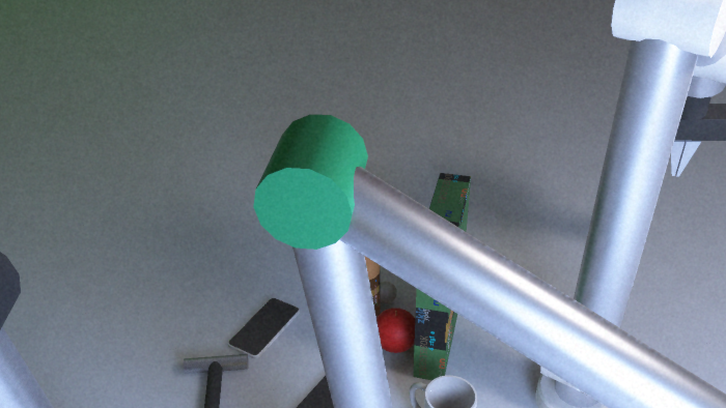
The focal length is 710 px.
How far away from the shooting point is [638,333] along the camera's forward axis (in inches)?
51.07

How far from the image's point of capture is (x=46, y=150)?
1.87 metres

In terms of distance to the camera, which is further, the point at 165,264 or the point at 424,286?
the point at 165,264

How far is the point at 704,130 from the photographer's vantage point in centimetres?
111.9

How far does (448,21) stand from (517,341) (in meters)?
2.15

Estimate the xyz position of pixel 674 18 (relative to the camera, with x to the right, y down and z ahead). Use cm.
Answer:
(32.6, -19.4, 75.4)

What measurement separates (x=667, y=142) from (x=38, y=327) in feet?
3.71

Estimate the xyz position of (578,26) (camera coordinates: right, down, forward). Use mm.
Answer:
(748, -618, 2502)

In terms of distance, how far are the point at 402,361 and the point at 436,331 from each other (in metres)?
0.14

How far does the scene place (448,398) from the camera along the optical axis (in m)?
1.12

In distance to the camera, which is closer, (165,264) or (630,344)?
(630,344)

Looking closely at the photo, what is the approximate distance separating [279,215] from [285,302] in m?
0.83

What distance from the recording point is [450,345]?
126.3 cm

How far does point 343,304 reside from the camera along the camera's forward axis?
627 millimetres

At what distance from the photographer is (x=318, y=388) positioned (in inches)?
46.95

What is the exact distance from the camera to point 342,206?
54.6 centimetres
